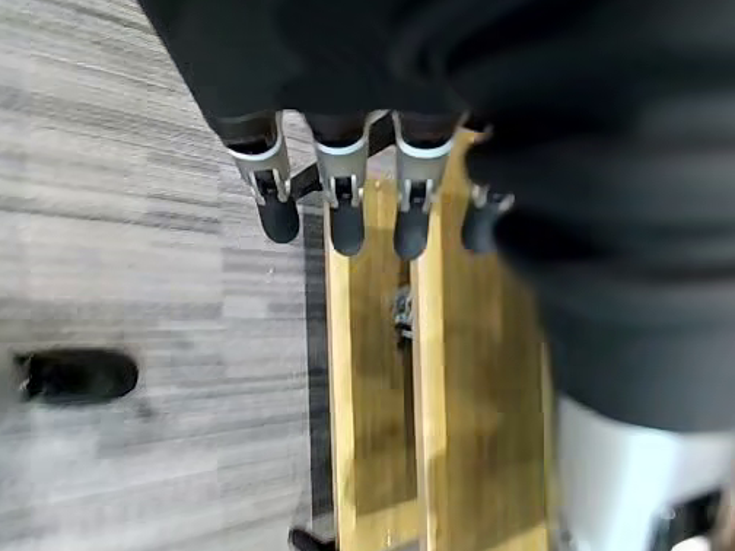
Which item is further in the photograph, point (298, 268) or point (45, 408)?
point (298, 268)

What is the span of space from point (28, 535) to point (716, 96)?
2.284ft

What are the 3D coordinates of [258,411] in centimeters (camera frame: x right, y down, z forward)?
(-15.7, 20.1, 66.6)

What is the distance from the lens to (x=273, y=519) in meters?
0.655

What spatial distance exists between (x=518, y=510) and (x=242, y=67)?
1.899 ft

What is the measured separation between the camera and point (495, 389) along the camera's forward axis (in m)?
0.516

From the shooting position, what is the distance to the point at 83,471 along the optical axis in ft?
1.804

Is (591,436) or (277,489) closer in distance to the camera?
(591,436)

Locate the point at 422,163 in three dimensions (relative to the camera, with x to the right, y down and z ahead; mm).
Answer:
(17, -33, 138)

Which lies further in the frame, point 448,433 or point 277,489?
point 277,489

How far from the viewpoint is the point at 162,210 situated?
63.1cm

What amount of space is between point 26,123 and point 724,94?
27.15 inches

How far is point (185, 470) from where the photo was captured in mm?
606

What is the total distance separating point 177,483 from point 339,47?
657 mm

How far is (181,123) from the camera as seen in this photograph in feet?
2.151

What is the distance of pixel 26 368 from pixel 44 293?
0.085 metres

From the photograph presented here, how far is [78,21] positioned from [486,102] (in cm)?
71.0

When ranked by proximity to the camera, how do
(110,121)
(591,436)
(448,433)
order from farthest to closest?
(110,121)
(448,433)
(591,436)

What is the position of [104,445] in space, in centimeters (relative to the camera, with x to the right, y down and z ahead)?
(-31.4, 20.6, 56.4)

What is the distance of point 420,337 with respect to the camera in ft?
1.534

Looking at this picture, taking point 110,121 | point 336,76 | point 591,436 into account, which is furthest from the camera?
point 110,121

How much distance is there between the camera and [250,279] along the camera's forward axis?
681 mm

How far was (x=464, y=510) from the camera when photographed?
1.531ft
